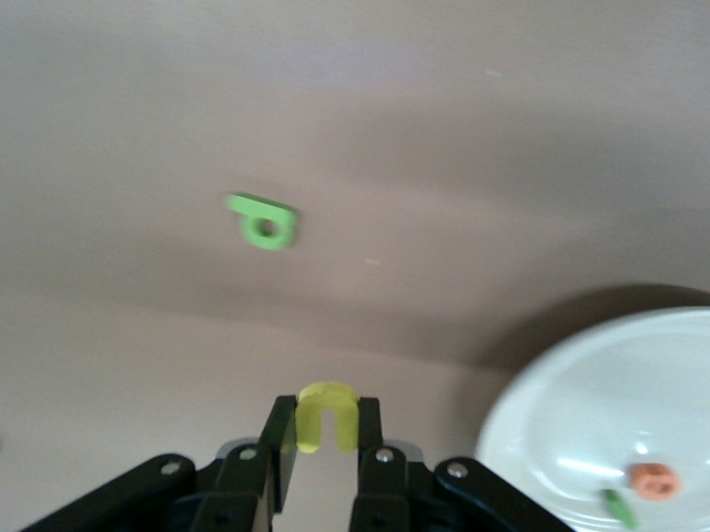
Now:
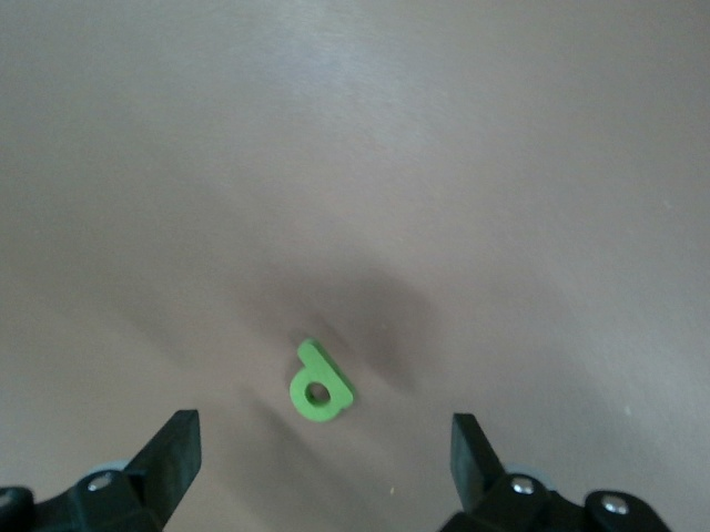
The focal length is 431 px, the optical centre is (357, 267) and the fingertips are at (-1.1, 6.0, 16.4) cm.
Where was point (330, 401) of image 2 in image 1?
[278, 227]
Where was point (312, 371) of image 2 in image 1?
[252, 215]
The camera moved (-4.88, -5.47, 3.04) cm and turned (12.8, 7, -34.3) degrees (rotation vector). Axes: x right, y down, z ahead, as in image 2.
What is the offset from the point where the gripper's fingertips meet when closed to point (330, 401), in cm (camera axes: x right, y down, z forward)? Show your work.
In image 1: (278, 227)
Lens distortion: small
Without the rotation = (278, 227) rotated by (-12.8, -7, 34.3) degrees = (235, 264)
Parallax in y = 264 − 401 = -137 px
Pixels from centre = 264 − 267 = -3 px
Depth = (focal length × move down − pixels from centre × move ahead) ÷ parallax = (431 × (-5.47) − (-3) × 3.04) ÷ (-137) = (-2357.57 − (-9.12)) ÷ (-137) = -2348.45 ÷ (-137) = 17.1 cm
Right of the camera = (x − centre x) × depth ÷ focal length = (330 − 357) × 17.1 ÷ 431 = -1.1 cm
Down from the camera = (y − centre y) × depth ÷ focal length = (401 − 267) × 17.1 ÷ 431 = 5.3 cm
From the fingertips = (right, down, depth) − fingertips = (-1.1, 5.3, 17.1) − (-1.1, 6.0, 16.4) = (0.0, -0.7, 0.7) cm
Would closing now pinch that exact spot? maybe
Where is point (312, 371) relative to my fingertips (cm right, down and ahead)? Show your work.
In image 1: (252, 215)
Lens distortion: small
Without the rotation = (252, 215) rotated by (-12.8, -7, 34.3) degrees = (220, 239)
Parallax in y = 239 − 371 = -132 px
Pixels from centre = 239 − 267 = -28 px
Depth = (focal length × move down − pixels from centre × move ahead) ÷ parallax = (431 × (-5.47) − (-28) × 3.04) ÷ (-132) = (-2357.57 − (-85.12)) ÷ (-132) = -2272.45 ÷ (-132) = 17.2 cm
Right of the camera = (x − centre x) × depth ÷ focal length = (312 − 357) × 17.2 ÷ 431 = -1.8 cm
Down from the camera = (y − centre y) × depth ÷ focal length = (371 − 267) × 17.2 ÷ 431 = 4.2 cm
From the fingertips = (right, down, depth) − fingertips = (-1.8, 4.2, 17.2) − (-1.1, 6.0, 16.4) = (-0.7, -1.8, 0.8) cm
Would closing now pinch that exact spot? maybe
